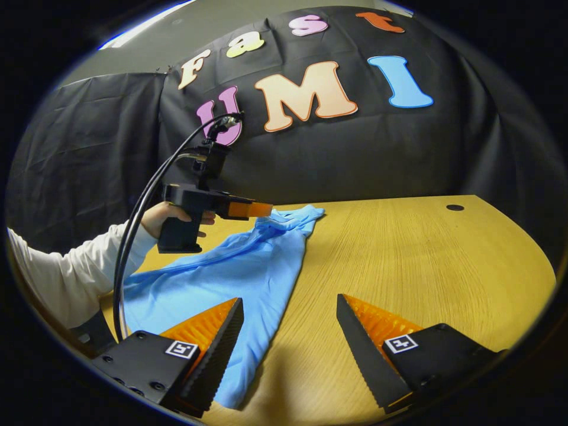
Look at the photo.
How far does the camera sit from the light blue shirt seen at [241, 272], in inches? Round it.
12 in
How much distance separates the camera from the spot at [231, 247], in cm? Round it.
41 cm
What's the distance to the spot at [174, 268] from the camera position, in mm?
339 mm
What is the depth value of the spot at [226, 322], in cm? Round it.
10 cm
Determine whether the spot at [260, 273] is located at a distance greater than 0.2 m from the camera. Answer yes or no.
yes
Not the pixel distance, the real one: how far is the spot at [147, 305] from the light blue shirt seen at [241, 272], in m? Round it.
0.19 m
